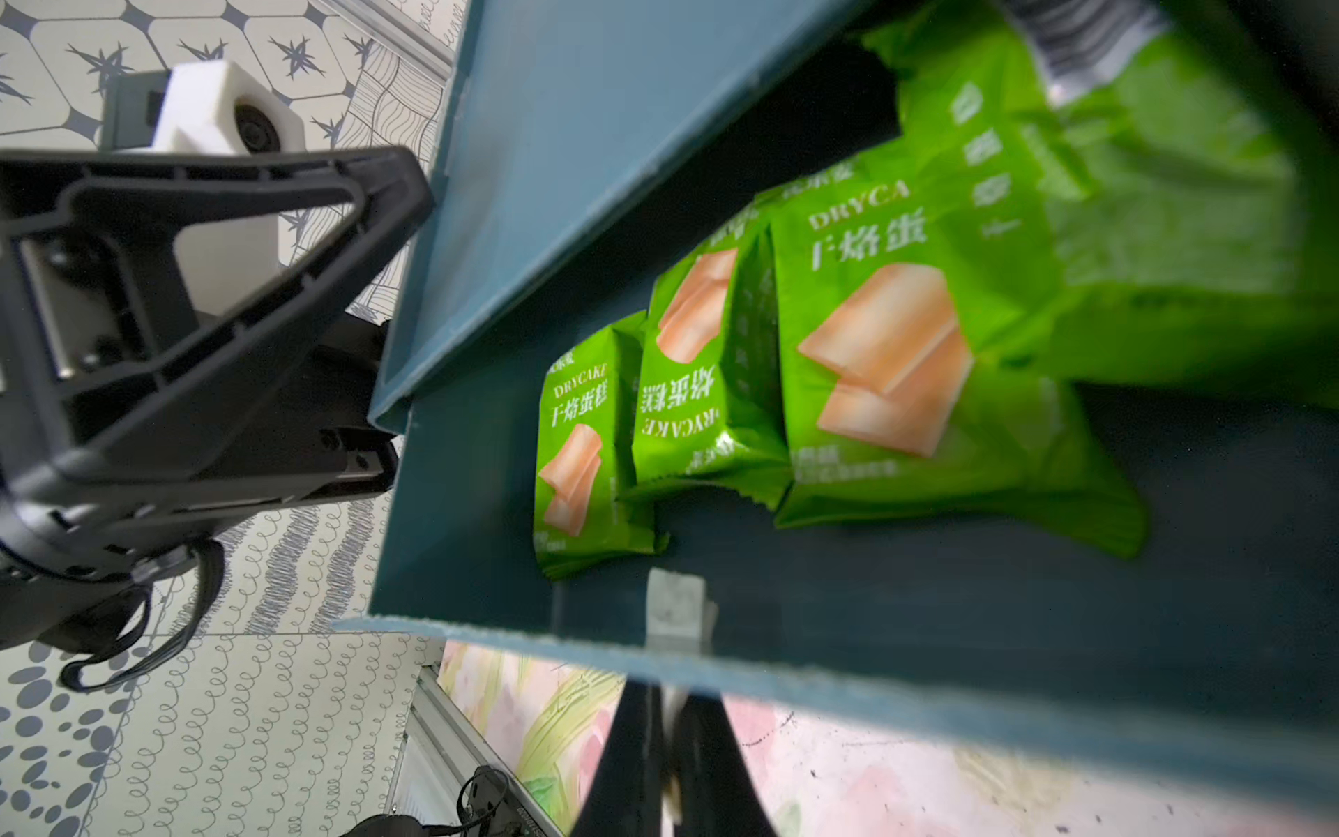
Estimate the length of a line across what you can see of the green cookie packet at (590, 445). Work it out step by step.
Actual size ≈ 6.1 cm
Opposite edges: (581, 342), (600, 560)
Size in the image = √((600 − 581)² + (560 − 342)²) = 219 px
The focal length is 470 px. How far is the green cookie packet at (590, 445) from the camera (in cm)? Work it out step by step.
Distance from the camera = focal length × actual size / size in the image = 470 × 6.1 / 219 = 13.1 cm
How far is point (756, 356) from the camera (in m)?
0.102
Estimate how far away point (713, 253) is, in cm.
11.3
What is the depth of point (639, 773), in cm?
6.4
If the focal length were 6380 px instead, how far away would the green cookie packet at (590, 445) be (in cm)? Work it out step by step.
Distance from the camera = focal length × actual size / size in the image = 6380 × 6.1 / 219 = 177.7 cm
